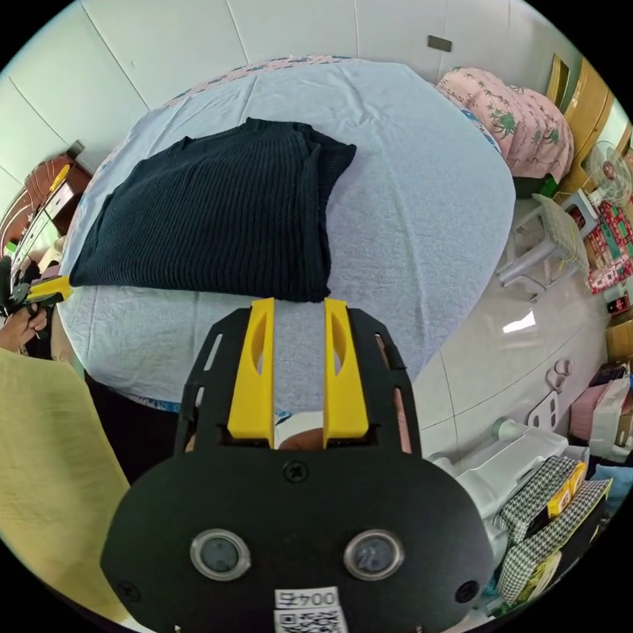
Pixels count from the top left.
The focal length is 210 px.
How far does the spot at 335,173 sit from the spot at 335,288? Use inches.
Around 7.5 in, point to point.
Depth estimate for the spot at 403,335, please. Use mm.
Close to 251 mm.
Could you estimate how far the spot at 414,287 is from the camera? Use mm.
Looks like 262 mm.
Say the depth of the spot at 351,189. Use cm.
Its depth is about 30.4 cm.
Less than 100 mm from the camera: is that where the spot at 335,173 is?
No
